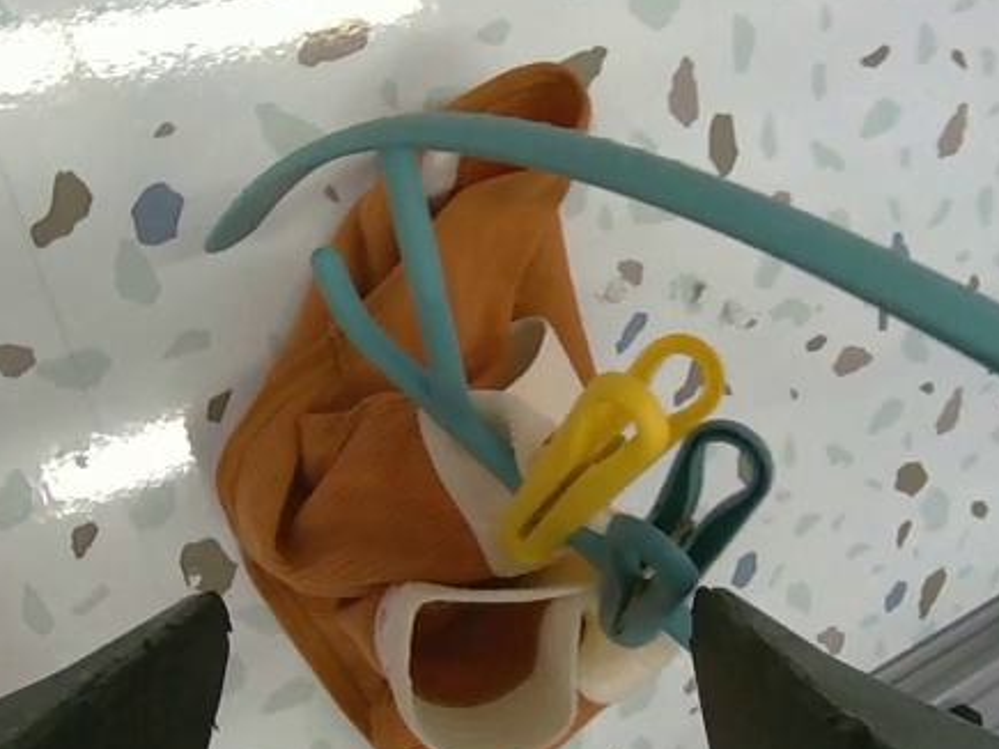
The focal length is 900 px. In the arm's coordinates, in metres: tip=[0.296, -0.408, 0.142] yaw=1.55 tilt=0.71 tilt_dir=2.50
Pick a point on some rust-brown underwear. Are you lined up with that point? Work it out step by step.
Rust-brown underwear: pixel (336, 495)
Spot straight below the gripper: (312, 464)
Gap right in the picture ≈ 0.003 m
Gap up in the picture ≈ -0.006 m
Picture right, in the arm's axes = (cos(yaw), sin(yaw)) = (cos(1.55), sin(1.55)) = (0.021, 1.000)
Picture up, in the arm's axes = (-sin(yaw), cos(yaw)) = (-1.000, 0.021)
Move = gap right × picture right + gap up × picture up = 0.003 × (0.021, 1.000) + (-0.006) × (-1.000, 0.021) = (0.006, 0.003) m
Target = tip + move = (0.296, -0.408) + (0.006, 0.003) = (0.302, -0.405) m
Distance to move = √(0.006² + 0.003²) = 0.007 m
Lined up (within 0.02 m)? 0.007 < 0.02, so yes
